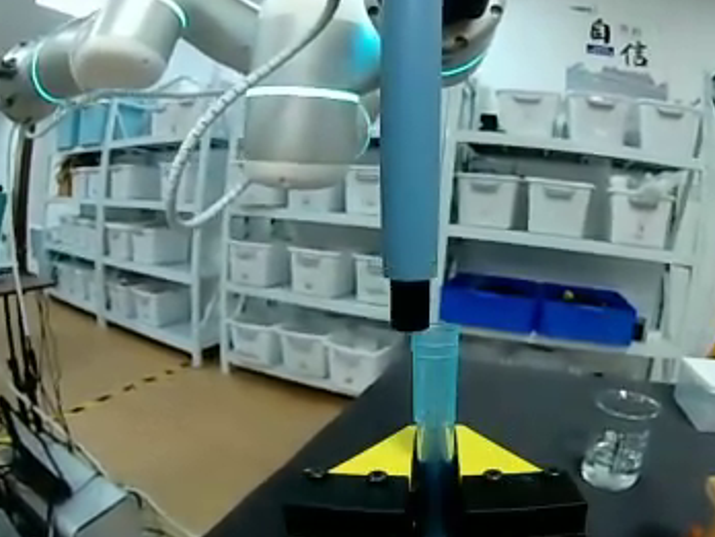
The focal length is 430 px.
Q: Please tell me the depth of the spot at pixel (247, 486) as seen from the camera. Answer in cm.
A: Approximately 141.5 cm.
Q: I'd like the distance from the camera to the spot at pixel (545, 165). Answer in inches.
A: 80.0 in or so.
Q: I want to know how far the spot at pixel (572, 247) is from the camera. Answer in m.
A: Roughly 1.621 m from the viewpoint.
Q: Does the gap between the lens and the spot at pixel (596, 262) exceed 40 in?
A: yes
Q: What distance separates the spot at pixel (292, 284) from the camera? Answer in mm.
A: Depth: 2225 mm.
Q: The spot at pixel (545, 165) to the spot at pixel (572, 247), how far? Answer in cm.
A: Roughly 61.3 cm in a straight line.
